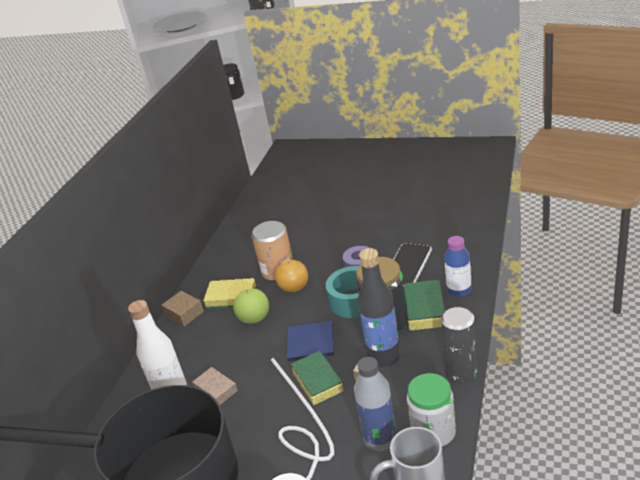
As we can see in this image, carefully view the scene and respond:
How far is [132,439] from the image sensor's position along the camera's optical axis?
1.205m

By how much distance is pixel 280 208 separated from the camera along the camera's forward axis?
1806 mm

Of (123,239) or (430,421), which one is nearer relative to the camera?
(430,421)

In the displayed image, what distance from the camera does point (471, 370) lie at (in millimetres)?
1230

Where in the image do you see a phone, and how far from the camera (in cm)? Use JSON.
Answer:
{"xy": [412, 260], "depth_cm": 153.7}

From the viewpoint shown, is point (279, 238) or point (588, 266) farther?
point (588, 266)

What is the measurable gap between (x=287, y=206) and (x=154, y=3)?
1072 mm

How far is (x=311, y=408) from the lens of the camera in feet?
4.101

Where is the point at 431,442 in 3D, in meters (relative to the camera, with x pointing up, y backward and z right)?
(-0.293, -1.058, 0.161)

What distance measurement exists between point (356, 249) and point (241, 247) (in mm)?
284

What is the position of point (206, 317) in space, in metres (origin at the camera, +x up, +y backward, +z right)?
(-0.160, -1.506, -0.234)

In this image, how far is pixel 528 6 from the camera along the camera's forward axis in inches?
198.98

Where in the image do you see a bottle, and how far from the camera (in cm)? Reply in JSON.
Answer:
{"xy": [374, 406], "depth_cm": 110.2}

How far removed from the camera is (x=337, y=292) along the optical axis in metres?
1.427

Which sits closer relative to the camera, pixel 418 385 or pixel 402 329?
pixel 418 385

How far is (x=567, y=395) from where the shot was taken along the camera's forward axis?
225.5cm

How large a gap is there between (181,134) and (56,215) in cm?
51.9

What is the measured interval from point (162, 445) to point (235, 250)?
1.833 feet

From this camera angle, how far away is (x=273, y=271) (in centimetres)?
155.0
